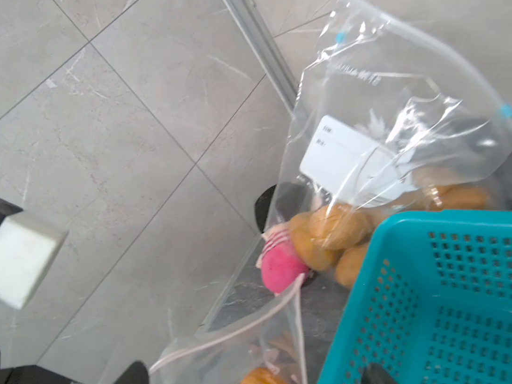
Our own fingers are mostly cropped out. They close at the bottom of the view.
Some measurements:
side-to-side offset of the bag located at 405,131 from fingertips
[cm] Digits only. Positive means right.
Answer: +15.7
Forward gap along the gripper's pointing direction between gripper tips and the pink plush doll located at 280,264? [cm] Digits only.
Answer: 31.8
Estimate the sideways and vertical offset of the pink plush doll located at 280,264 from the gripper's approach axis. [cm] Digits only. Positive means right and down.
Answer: +2.8, +20.9
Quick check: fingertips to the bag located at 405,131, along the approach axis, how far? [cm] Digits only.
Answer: 27.6
